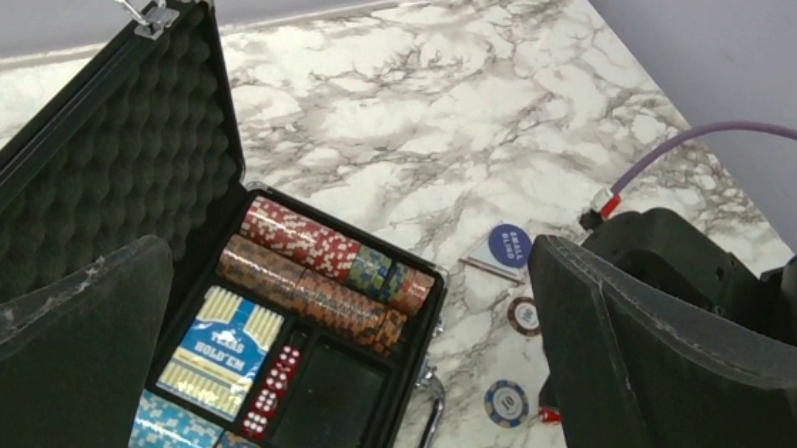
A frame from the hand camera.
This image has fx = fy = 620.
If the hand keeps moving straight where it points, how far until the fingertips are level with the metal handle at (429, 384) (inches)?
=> About 4.8 in.
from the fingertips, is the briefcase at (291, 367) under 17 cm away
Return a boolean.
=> False
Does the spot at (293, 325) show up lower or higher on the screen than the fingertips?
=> Lower.
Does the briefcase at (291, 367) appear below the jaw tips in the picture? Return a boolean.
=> True.
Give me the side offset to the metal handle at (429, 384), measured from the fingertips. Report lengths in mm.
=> 49 mm right.
